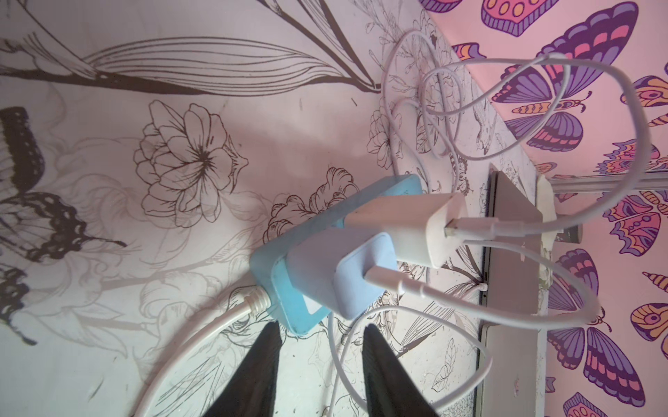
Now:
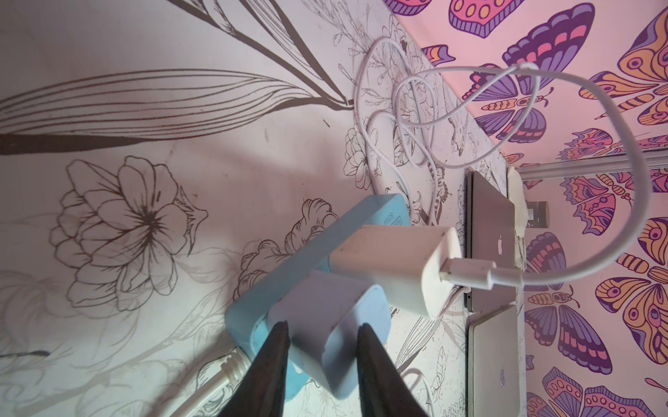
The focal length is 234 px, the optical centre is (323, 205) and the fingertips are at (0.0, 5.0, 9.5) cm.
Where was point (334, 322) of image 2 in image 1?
[346, 253]
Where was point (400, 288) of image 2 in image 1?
[406, 237]
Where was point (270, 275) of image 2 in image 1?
[294, 227]
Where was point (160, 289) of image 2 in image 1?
[207, 216]
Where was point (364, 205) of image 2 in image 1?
[383, 182]
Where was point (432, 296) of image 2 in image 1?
[436, 246]
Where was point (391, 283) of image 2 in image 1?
[398, 233]
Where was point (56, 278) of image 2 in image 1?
[135, 188]
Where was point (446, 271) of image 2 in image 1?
[452, 227]
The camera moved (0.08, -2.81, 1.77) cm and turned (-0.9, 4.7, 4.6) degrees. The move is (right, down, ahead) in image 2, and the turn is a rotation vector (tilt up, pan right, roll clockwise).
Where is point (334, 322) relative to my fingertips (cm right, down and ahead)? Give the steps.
In image 1: (346, 253)
Lens distortion: small
With the camera's turn undone = (346, 253) rotated by (0.9, -4.7, -4.6) degrees = (330, 248)
Disparity in y = 248 − 322 = -74 px
Pixels from centre = 248 − 205 = 43 px
Depth = (focal length × move down − pixels from centre × move ahead) ÷ disparity = (234 × (-2.81) − 43 × 1.77) ÷ (-74) = (-657.54 − 76.11) ÷ (-74) = -733.65 ÷ (-74) = 9.9 cm
Right of the camera ≈ 0.5 cm
Down from the camera ≈ 4.7 cm
Offset = (right, down, depth) − fingertips = (0.5, 4.7, 9.9) − (0.0, 5.0, 9.5) = (0.5, -0.3, 0.4) cm
Would the fingertips close on that exact spot? maybe
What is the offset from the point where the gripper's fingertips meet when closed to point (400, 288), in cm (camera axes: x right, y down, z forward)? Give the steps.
In image 1: (406, 237)
Lens distortion: small
With the camera's turn undone = (406, 237) rotated by (0.9, -4.7, -4.6) degrees = (387, 227)
Disparity in y = 227 − 288 = -61 px
Pixels from centre = 227 − 205 = 22 px
Depth = (focal length × move down − pixels from centre × move ahead) ÷ disparity = (234 × (-2.81) − 22 × 1.77) ÷ (-61) = (-657.54 − 38.94) ÷ (-61) = -696.48 ÷ (-61) = 11.4 cm
Right of the camera ≈ 3.8 cm
Down from the camera ≈ 3.8 cm
Offset = (right, down, depth) − fingertips = (3.8, 3.8, 11.4) − (0.0, 5.0, 9.5) = (3.8, -1.2, 1.9) cm
Would the fingertips close on that exact spot? no
